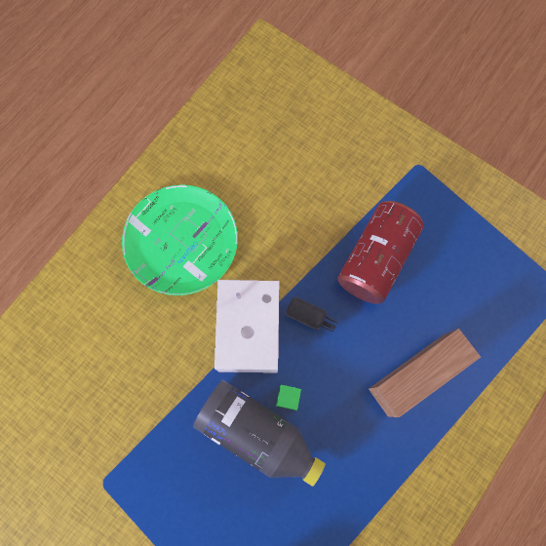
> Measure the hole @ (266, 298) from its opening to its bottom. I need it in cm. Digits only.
0.8
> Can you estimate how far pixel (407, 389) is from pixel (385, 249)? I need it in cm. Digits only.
17.1
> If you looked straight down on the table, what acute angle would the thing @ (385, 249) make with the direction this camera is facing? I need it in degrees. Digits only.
28
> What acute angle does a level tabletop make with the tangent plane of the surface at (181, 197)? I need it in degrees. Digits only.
26
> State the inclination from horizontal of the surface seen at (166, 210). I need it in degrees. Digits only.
2
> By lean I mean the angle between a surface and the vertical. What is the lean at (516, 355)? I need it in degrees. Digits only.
86
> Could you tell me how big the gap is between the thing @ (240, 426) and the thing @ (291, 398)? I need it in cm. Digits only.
0.9
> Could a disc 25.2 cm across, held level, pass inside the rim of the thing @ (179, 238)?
no
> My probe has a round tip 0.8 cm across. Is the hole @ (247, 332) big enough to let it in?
yes
